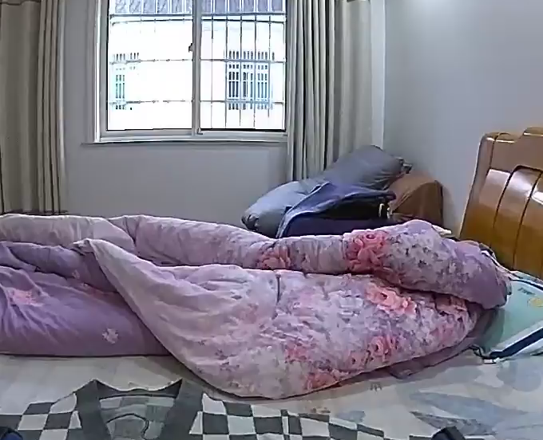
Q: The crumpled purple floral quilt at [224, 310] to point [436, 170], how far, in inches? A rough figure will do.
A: ~79 in
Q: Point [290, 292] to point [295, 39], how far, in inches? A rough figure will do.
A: ~106 in
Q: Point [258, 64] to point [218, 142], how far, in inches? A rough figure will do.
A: ~26 in
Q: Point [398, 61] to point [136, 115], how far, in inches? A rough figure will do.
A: ~76 in
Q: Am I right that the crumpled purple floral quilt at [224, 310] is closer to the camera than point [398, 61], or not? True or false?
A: true
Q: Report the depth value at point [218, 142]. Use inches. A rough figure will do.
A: It's 139 in away.
